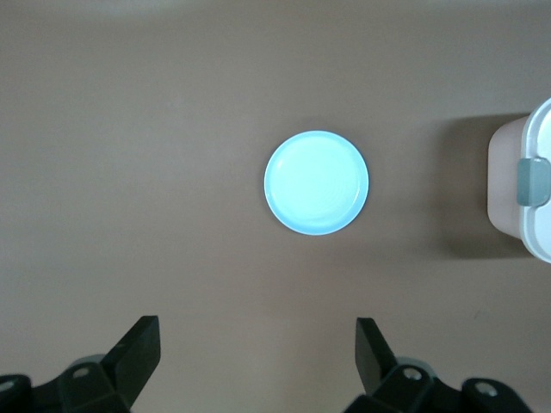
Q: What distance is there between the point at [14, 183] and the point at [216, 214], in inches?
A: Around 16.0 inches.
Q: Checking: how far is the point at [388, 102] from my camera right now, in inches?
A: 23.4 inches, roughly.
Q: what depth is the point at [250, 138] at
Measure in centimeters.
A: The depth is 61.5 centimeters.
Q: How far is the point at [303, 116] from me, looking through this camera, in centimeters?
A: I'd say 60.6 centimeters.
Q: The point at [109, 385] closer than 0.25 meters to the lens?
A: yes
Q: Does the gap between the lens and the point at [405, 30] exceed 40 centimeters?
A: yes
